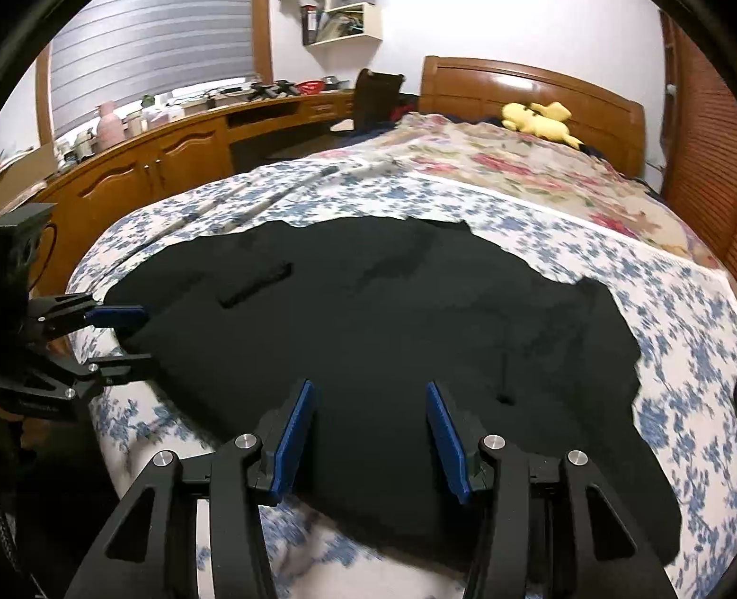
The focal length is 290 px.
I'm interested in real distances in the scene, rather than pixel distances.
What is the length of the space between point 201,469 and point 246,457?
1.5 centimetres

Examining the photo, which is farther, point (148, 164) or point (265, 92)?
point (265, 92)

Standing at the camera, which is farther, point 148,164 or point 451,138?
point 451,138

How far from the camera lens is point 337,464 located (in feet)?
0.342

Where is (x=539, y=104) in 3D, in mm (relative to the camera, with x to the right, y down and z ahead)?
(903, -1049, 1183)

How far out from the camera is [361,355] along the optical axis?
15.0 centimetres

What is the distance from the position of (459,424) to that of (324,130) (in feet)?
6.032

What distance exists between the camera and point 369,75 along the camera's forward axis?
1053 mm

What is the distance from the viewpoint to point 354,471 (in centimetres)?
10.2

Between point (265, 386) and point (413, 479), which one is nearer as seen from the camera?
point (413, 479)

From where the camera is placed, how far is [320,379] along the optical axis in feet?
0.445

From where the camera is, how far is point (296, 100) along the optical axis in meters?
1.293

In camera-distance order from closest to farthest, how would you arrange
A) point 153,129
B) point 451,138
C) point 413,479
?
point 413,479, point 153,129, point 451,138

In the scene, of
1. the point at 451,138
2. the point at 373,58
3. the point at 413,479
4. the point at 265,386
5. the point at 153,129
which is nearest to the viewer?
the point at 413,479

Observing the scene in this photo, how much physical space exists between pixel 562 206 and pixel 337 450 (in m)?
0.734

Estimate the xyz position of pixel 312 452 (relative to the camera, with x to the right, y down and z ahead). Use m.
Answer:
(-0.022, 0.060, 0.108)

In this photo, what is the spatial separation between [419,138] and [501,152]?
0.347 meters

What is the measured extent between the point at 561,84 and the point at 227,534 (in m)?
1.927

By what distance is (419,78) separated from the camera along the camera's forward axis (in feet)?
4.973

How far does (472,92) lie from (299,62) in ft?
3.859

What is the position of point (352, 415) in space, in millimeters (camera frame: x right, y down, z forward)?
(-6, 48, 119)

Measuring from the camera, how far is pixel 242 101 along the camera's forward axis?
131.4 centimetres

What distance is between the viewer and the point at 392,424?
4.53 inches
